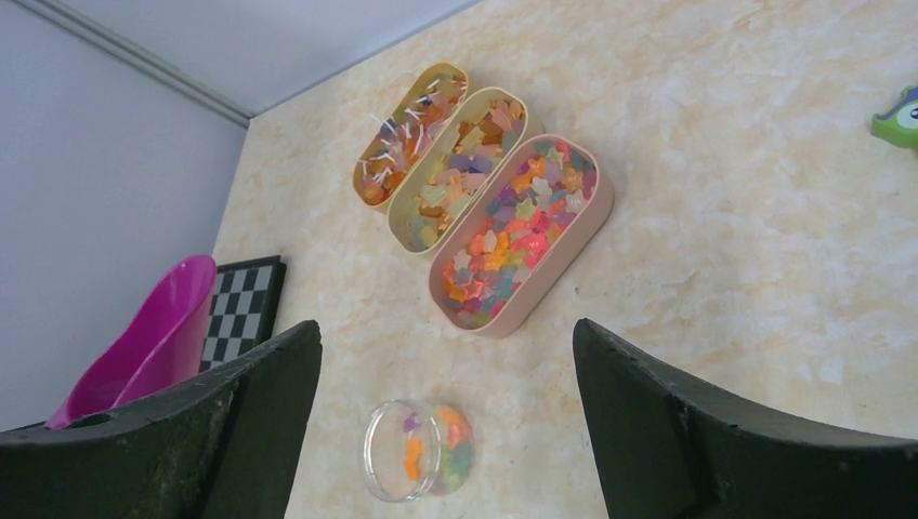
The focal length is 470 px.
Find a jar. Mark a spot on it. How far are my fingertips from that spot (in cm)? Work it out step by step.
Where the fingertips would meet: pixel (446, 327), depth ≈ 14.9 cm
Jar: pixel (419, 449), depth ≈ 39.4 cm
Ahead = object depth − fingertip depth = 39.4 − 14.9 = 24.5 cm
Right of the fingertips ≈ -3.0 cm
Down from the fingertips ≈ 13.7 cm
Straight-line distance = √(ahead² + right² + down²) = √(24.5² + (-3.0)² + 13.7²) = 28.2 cm
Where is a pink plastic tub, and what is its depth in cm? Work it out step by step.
Position in the image: (511, 314)
Opposite edges: (449, 320), (587, 151)
Span in pixels = √((587 − 449)² + (320 − 151)²) = 218 px
Physical span ≈ 19.2 cm
Distance from the camera = focal length × physical span / span in pixels = 470 × 19.2 / 218 = 41.4 cm
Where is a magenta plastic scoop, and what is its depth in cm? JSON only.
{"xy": [151, 359], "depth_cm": 21.4}
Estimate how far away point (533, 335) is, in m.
0.414
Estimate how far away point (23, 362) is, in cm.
69.0
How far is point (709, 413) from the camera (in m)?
0.077
